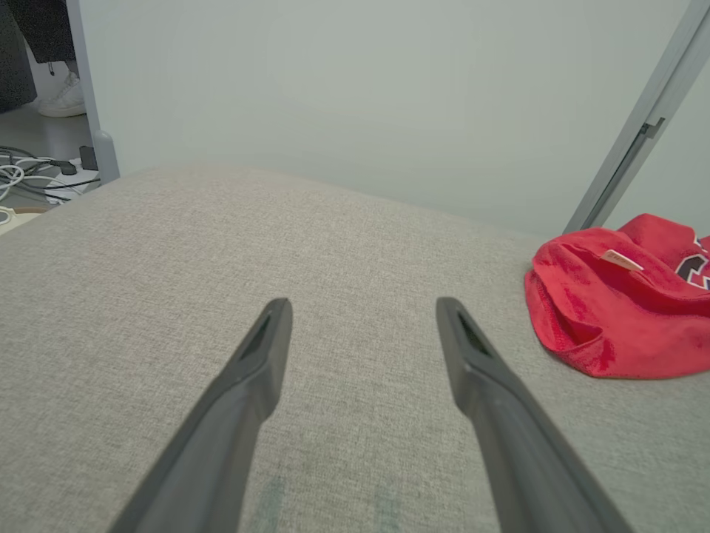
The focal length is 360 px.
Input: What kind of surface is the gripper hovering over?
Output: A greyish-beige fabric-like surface
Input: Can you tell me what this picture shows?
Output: Two grey gripper fingers reach over a greyish-beige textured surface with a crumpled red cloth on the right, pale panels behind, and cables and a person's foot at the far left.
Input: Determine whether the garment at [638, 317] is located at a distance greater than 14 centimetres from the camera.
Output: Yes.
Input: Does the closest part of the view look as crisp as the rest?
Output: No, it's a bit blurry
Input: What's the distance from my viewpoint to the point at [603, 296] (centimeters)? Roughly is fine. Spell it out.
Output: Twenty-five centimetres.
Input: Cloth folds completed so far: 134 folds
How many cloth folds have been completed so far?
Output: So far, 134 folds have been completed.
